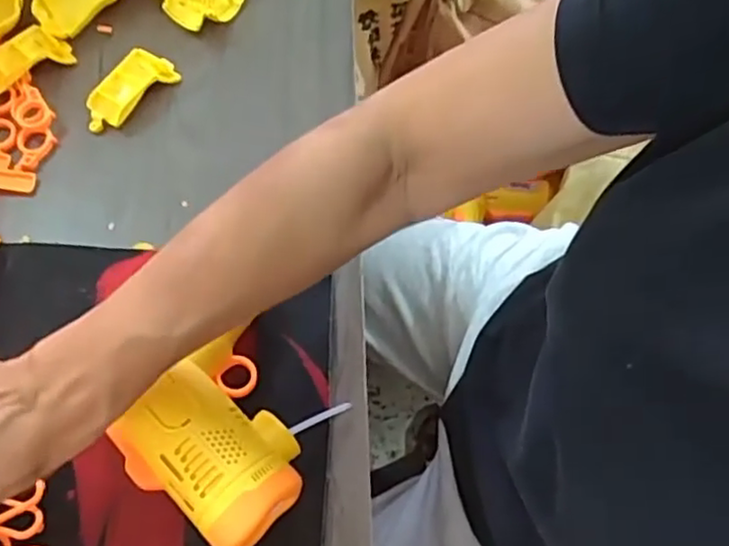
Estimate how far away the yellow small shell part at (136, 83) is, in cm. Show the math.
Endpoints: (88, 126), (172, 63)
Actual span ~ 7.6 cm
Apparent span = sqrt((172 - 88)**2 + (126 - 63)**2) = 105 px
Focal length ~ 670 px
Depth = focal length * actual span / apparent span = 670 * 7.6 / 105 = 48.5 cm
